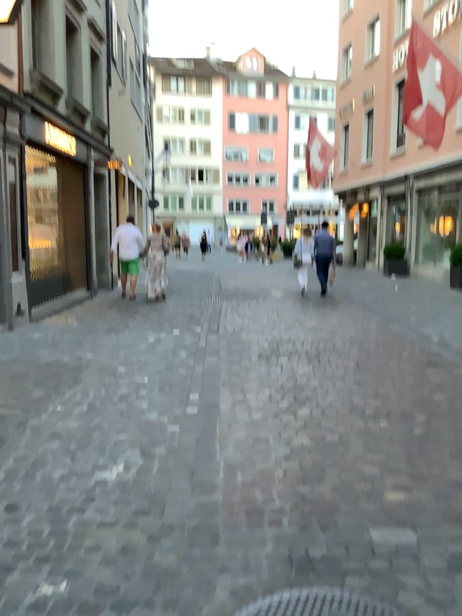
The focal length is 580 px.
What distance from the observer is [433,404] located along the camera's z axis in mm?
4003

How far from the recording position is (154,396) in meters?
4.73

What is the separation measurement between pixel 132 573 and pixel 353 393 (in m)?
2.39

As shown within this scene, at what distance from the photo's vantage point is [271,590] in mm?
2150

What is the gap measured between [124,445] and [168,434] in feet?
1.08

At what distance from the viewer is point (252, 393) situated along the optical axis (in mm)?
4483

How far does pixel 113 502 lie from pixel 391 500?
1381mm

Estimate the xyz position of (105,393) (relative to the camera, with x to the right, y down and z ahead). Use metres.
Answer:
(-1.05, 0.71, 4.84)

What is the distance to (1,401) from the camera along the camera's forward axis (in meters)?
4.55

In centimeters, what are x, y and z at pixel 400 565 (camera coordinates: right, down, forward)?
(66, 101, 229)

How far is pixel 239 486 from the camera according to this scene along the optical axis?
3065mm

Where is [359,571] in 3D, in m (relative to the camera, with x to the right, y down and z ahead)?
(0.49, 1.01, 2.26)

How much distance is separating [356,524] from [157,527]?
91 cm

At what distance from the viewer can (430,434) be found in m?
3.55

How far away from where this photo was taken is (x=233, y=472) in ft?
10.5

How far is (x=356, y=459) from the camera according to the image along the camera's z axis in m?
3.32

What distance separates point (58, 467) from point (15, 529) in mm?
699
